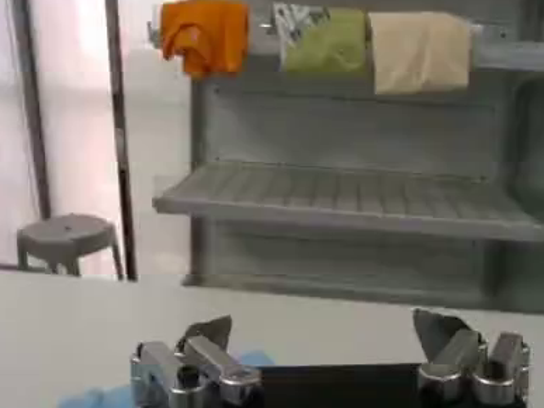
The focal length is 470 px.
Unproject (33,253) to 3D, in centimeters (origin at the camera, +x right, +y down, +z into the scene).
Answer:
(-75.5, 16.1, 154.2)

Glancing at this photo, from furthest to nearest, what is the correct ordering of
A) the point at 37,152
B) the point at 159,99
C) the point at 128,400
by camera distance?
the point at 37,152 > the point at 159,99 > the point at 128,400

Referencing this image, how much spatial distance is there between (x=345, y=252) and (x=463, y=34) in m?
0.730

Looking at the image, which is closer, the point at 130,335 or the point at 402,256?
the point at 130,335

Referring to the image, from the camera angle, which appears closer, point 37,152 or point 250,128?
point 250,128

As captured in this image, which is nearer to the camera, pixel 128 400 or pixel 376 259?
pixel 128 400

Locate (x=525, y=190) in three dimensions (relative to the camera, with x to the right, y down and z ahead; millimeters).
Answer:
(686, -37, 1204)

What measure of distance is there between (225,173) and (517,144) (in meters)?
0.828

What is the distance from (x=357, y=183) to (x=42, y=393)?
101.7cm

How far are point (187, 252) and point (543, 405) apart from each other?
4.237 ft

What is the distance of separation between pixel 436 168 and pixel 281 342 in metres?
1.061

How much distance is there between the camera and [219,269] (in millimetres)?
1526

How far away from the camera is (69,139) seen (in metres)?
1.801

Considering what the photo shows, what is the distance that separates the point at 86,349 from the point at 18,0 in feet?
5.407

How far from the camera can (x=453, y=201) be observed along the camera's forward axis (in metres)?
1.142

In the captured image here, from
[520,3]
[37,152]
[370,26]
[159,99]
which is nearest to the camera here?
[370,26]

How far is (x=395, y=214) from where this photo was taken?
104.0 centimetres

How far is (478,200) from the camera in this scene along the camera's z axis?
116.4 cm

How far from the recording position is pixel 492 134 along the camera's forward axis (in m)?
1.295

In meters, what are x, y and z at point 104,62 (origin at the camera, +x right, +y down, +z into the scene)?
(-0.572, -0.485, 1.686)

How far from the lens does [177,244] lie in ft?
5.057

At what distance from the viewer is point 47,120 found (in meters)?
1.800

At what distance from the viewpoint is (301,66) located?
97.1 centimetres
